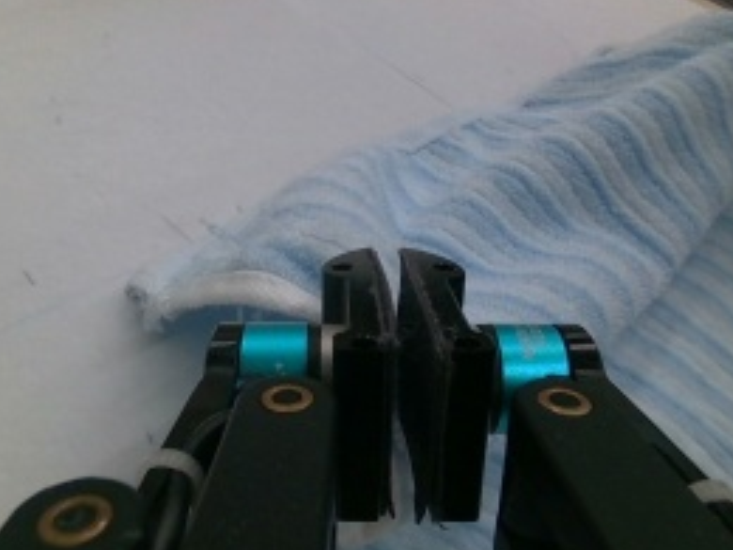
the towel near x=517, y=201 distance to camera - 19.5 centimeters
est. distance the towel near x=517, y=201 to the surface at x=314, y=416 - 14.3 centimeters
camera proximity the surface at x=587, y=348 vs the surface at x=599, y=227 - the surface at x=587, y=348
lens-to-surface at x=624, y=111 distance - 20.7 centimeters
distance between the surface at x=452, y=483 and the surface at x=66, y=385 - 9.9 centimeters
